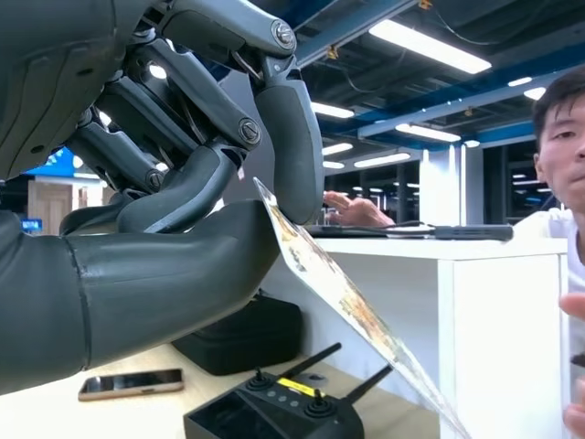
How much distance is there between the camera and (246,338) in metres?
0.690

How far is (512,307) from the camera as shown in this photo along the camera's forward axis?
376mm

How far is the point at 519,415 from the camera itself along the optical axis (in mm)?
377

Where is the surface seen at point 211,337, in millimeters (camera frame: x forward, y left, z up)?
(672, 141, -205)

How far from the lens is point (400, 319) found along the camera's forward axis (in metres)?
0.604

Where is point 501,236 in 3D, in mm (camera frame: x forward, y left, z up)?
(373, -192, -16)

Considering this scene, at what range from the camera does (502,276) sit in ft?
1.213

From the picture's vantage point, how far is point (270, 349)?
71.8cm

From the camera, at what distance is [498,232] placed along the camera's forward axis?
1.227 feet

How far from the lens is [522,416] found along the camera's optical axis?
380 mm

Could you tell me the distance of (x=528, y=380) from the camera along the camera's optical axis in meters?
0.387

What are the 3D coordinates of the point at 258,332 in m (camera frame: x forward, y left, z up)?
(0.707, 0.063, -0.204)
